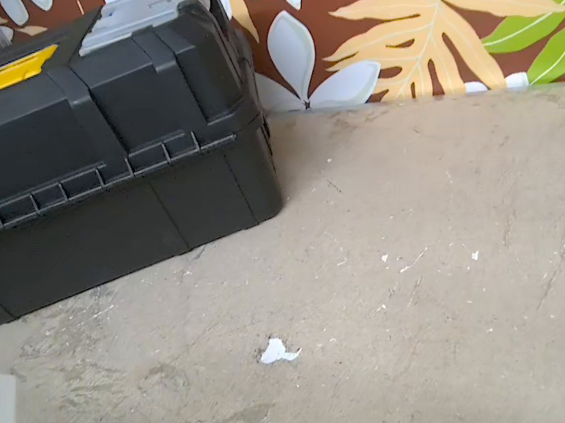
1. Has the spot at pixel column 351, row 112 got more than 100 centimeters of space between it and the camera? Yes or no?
no
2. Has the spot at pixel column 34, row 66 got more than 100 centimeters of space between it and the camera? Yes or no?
no
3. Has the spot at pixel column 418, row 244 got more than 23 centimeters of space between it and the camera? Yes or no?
yes
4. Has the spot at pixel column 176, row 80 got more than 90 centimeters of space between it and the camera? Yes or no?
no
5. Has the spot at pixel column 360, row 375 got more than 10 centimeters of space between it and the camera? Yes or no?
yes
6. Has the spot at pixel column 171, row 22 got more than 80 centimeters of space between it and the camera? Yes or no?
no
